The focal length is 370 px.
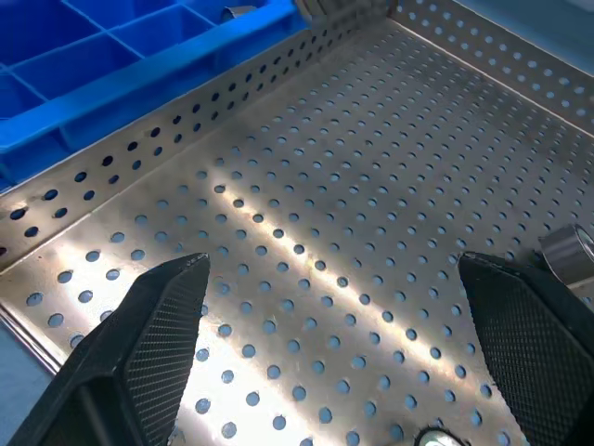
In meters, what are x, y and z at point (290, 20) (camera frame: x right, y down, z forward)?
(0.000, -0.150, 0.267)

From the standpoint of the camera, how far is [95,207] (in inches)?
8.05

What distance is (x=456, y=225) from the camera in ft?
0.84

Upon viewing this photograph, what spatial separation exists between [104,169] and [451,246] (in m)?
0.22

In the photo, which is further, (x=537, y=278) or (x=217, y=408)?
(x=217, y=408)

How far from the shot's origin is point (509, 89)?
0.37 m

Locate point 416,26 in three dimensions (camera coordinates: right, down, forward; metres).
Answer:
(0.133, -0.209, 0.380)

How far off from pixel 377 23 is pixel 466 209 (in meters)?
0.24

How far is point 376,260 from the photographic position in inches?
8.96

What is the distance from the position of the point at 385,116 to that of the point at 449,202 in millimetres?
93

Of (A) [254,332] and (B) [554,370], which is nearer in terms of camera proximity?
(B) [554,370]

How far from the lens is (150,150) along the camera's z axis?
214 mm

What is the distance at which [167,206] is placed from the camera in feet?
0.71

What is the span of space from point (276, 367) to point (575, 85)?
0.38 meters

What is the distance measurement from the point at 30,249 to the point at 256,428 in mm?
143

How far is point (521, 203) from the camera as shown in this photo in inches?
11.23

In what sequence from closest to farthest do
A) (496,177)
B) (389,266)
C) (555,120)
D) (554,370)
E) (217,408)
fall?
(554,370), (217,408), (389,266), (496,177), (555,120)

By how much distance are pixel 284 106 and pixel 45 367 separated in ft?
0.74

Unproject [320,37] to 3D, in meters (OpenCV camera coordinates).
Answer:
(0.025, -0.157, 0.304)

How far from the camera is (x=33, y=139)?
0.502 feet

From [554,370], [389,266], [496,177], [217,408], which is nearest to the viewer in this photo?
[554,370]

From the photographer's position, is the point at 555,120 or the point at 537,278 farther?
the point at 555,120

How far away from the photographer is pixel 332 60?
1.100 ft
